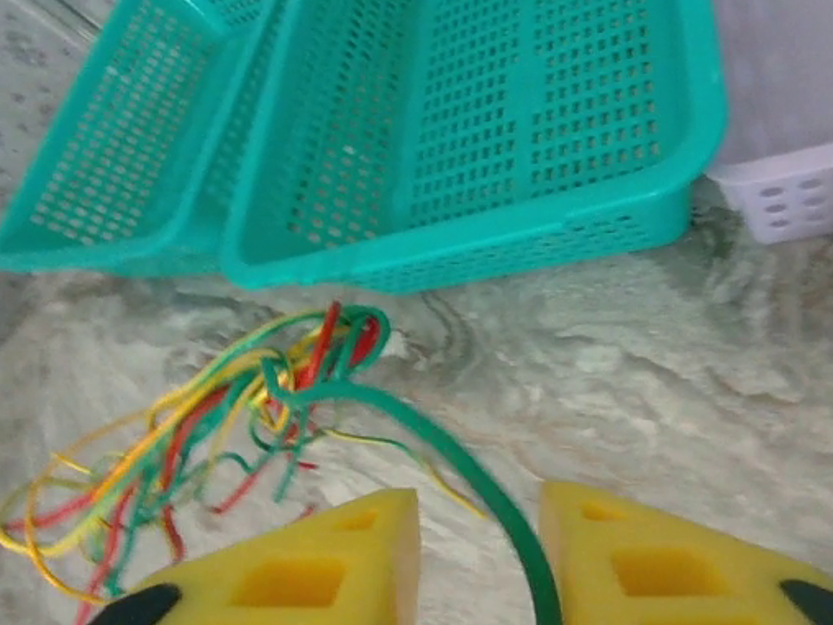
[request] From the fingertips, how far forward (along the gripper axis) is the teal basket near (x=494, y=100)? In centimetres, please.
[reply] That'd be 38 cm.
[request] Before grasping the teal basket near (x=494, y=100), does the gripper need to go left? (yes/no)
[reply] no
